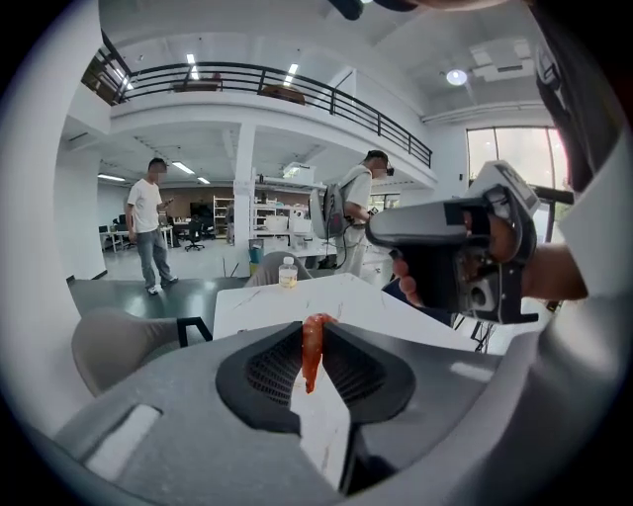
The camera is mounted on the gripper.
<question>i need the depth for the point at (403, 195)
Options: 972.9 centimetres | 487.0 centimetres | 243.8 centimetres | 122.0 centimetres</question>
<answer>487.0 centimetres</answer>
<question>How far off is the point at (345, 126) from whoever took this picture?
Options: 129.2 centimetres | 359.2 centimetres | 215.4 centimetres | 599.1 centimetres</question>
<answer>215.4 centimetres</answer>
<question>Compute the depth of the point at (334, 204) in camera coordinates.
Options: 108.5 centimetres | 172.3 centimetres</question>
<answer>108.5 centimetres</answer>
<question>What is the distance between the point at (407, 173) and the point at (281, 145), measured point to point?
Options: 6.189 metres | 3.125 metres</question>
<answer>3.125 metres</answer>
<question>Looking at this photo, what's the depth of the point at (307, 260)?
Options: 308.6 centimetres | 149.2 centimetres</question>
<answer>308.6 centimetres</answer>
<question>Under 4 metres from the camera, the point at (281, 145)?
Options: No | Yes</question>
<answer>Yes</answer>
